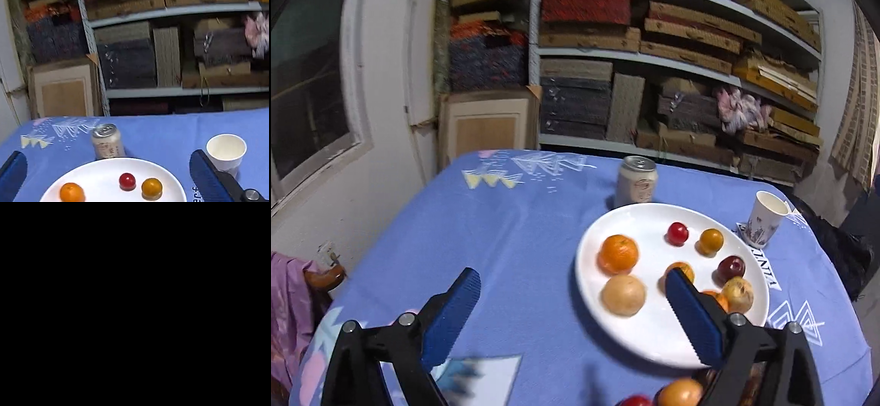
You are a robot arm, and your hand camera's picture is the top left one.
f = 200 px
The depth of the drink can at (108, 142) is 414 millimeters.
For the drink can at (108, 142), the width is 61 millimeters.
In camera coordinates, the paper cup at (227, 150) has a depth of 305 millimeters.
